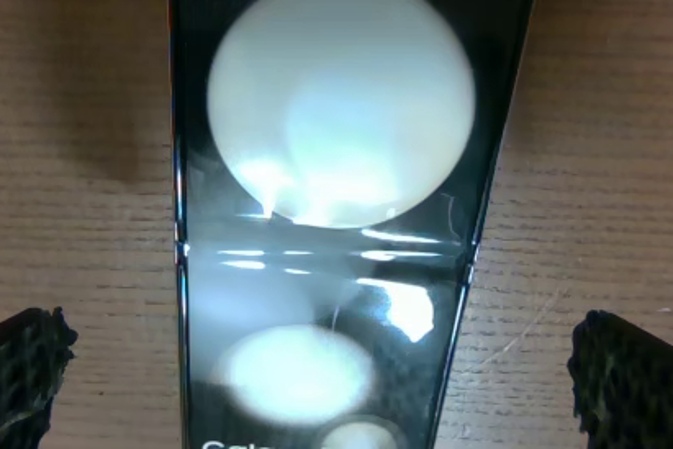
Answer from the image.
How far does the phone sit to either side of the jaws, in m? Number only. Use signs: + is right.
0.005
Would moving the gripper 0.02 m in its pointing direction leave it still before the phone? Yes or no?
yes
